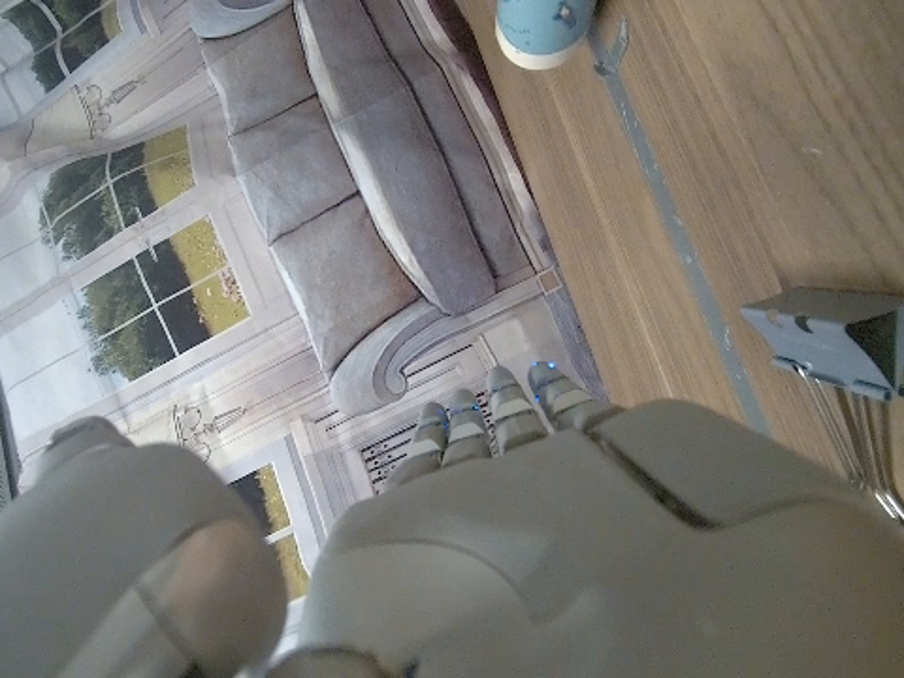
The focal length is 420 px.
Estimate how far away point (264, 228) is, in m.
0.624
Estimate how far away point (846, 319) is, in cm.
15.3
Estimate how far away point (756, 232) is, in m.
0.207
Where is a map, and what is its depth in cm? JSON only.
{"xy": [545, 29], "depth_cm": 26.6}
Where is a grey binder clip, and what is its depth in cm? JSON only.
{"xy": [842, 339], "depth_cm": 15.4}
